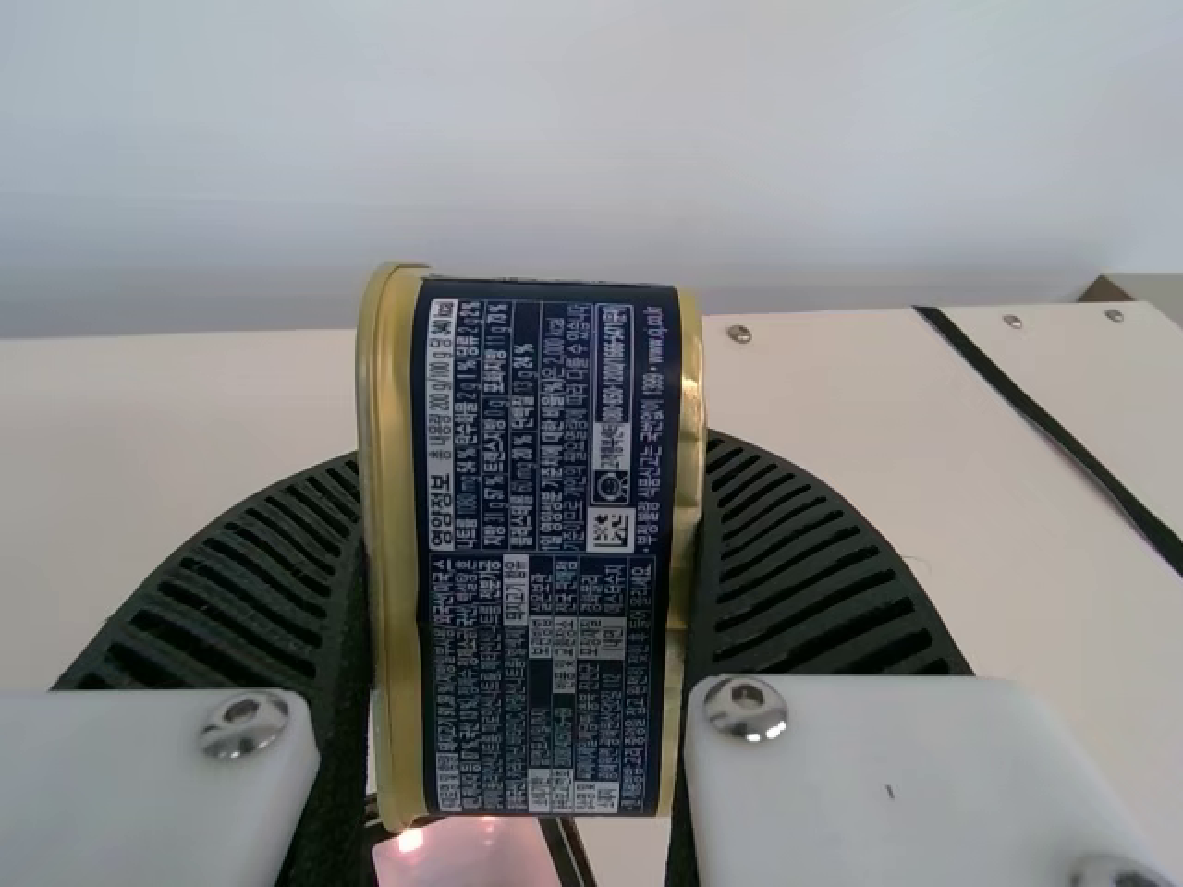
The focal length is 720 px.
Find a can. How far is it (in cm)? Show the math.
Pixel: (536, 555)
Edges: (526, 281), (547, 813)
Span in the image = sqrt((547 - 526)^2 + (813 - 281)^2) = 532 px
True span ≈ 8.1 cm
Distance = focal length * true span / span in the image = 720 * 8.1 / 532 = 11.0 cm
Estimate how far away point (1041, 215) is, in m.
0.568
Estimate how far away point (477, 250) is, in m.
0.382
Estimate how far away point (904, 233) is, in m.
0.514
